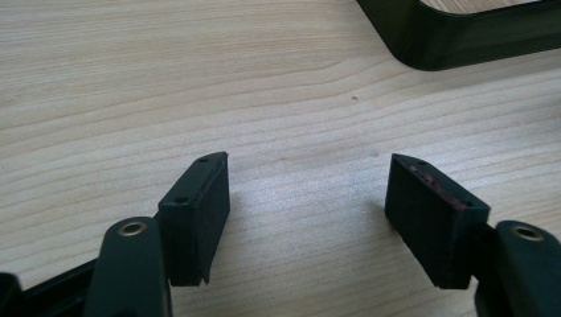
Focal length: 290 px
The spot at pixel <103, 29> and the spot at pixel <0, 192>: which of them is farther from the lens? Use a full sentence. In this photo, of the spot at pixel <103, 29> and the spot at pixel <0, 192>, the more distant one is the spot at pixel <103, 29>.
depth from camera for the spot at pixel <289, 90>
Use a full sentence. Seen from the camera, the spot at pixel <289, 90> lies at a depth of 0.137 m.
camera to the spot at pixel <68, 17> distance pls
Use a full sentence. The distance from the camera to the spot at pixel <68, 17> comes out to 0.164 m.
depth from camera for the spot at pixel <479, 140>
Use a full sentence. The distance between the lens and the spot at pixel <479, 140> is 0.123 m.
How far away from the viewer does the spot at pixel <246, 200> sit? Use a full sentence. In this image, the depth of the spot at pixel <246, 200> is roughly 0.110 m.
how far is the spot at pixel <479, 140> from the spot at pixel <0, 192> in real life
Use a full sentence. The spot at pixel <0, 192> and the spot at pixel <479, 140> are 0.195 m apart.
dist the spot at pixel <540, 278> to the spot at pixel <246, 200>? Use a full sentence. The Euclidean distance from the spot at pixel <540, 278> to the spot at pixel <246, 200> measures 0.084 m.
